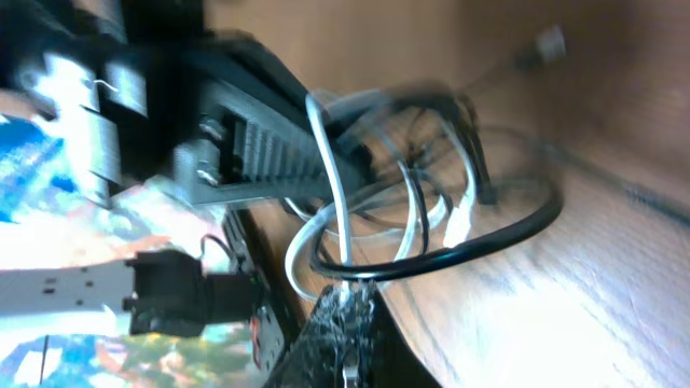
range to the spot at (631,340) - 164 mm.
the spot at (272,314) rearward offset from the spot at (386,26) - 62 mm.
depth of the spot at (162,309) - 356 mm.
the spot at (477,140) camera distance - 246 mm.
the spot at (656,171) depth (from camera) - 165 mm.
